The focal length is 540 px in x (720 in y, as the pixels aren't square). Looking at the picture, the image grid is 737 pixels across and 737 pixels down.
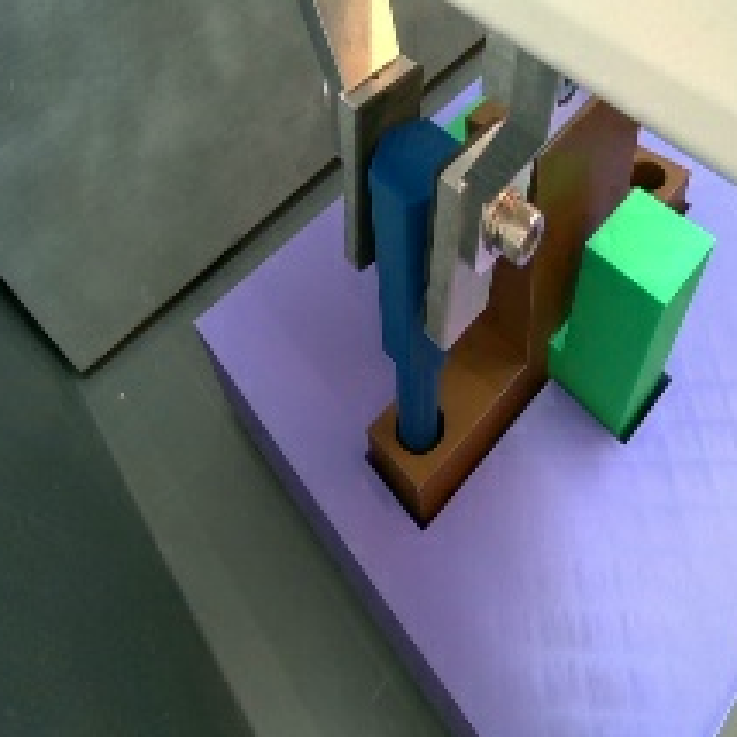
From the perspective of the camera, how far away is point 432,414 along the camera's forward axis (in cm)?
18.8

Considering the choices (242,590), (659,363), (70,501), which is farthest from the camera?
(242,590)

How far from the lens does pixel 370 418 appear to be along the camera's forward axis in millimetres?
223

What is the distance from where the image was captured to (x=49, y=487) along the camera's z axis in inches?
8.80

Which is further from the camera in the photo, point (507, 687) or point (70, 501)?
point (70, 501)

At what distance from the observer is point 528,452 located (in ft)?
0.68

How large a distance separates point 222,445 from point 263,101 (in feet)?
0.57

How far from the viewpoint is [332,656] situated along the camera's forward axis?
0.768 ft

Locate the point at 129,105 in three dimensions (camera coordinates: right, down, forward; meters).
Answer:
(-0.141, -0.117, 0.322)

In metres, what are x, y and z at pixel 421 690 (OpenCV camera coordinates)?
(0.022, 0.101, 0.222)

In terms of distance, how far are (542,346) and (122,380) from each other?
23.8cm

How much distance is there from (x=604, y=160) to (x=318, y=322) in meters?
0.13

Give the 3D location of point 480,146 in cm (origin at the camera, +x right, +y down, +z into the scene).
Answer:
(2.3, -3.5, 11.3)

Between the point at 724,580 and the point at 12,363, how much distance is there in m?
0.32

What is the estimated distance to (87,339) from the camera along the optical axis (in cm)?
31.6

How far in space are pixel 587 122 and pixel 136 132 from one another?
265mm

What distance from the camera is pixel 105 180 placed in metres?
0.32

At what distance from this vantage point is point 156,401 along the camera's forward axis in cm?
30.8

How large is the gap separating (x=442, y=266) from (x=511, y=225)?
19 mm

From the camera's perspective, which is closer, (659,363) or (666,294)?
(666,294)

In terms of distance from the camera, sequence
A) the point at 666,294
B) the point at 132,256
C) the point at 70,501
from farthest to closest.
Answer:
the point at 132,256
the point at 70,501
the point at 666,294

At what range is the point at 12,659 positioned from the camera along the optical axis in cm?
14.9

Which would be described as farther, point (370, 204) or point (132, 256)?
point (132, 256)
